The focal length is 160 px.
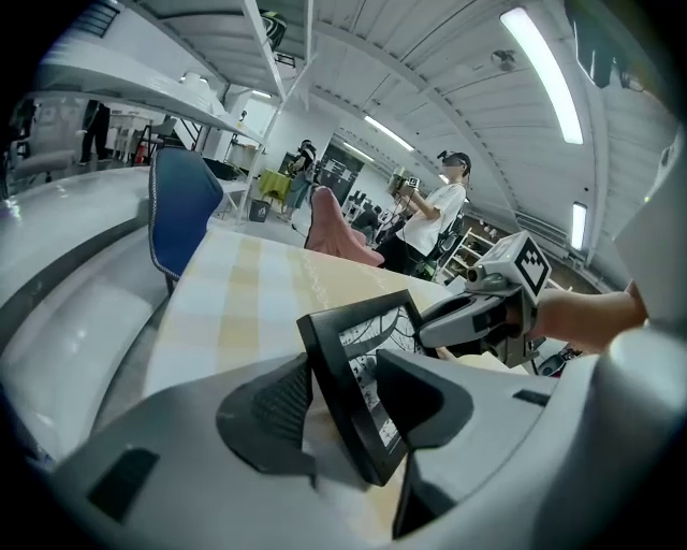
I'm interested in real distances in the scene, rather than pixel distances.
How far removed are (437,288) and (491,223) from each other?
15.993 ft

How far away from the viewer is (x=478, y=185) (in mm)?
3062

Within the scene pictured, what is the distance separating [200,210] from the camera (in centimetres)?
56.9

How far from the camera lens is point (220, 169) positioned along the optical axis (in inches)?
38.13

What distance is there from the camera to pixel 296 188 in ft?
8.828

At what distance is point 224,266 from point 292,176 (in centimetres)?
325.9

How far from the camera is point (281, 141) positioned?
3839mm

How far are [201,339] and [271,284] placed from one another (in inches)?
3.68

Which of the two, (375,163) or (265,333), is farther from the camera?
(375,163)

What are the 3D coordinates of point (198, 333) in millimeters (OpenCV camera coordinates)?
(-107, 45, 91)

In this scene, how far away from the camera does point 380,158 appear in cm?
477.8

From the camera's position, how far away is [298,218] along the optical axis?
3.353 meters

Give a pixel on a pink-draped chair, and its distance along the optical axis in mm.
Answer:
(338, 231), 1158 mm

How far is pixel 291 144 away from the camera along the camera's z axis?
3.988 meters

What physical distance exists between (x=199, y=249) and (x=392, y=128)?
4729 mm

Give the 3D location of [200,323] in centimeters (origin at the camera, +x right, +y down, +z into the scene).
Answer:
(-11.0, 3.9, 9.7)

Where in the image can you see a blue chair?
(183, 215)

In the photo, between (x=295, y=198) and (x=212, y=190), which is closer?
(x=212, y=190)

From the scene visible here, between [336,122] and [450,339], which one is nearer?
[450,339]
